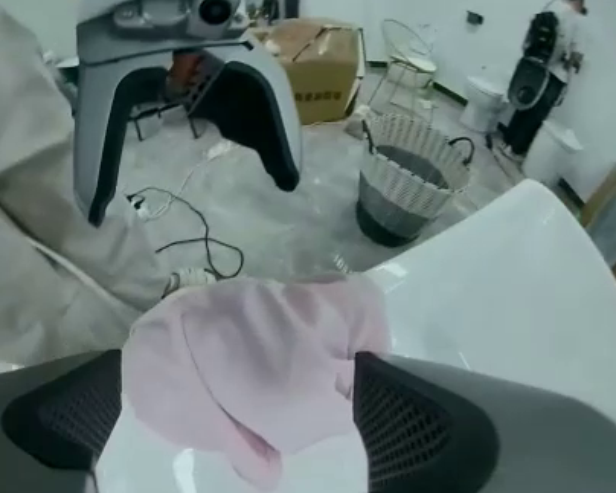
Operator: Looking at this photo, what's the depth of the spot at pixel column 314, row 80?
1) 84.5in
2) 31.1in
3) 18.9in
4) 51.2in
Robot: 4) 51.2in
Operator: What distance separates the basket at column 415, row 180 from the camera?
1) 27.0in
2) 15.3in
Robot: 1) 27.0in
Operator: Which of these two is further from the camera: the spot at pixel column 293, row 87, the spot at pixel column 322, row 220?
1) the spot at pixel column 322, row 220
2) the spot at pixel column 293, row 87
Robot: 2) the spot at pixel column 293, row 87
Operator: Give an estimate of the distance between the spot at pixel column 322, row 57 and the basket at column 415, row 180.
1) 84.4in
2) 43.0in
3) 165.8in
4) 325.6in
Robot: 2) 43.0in
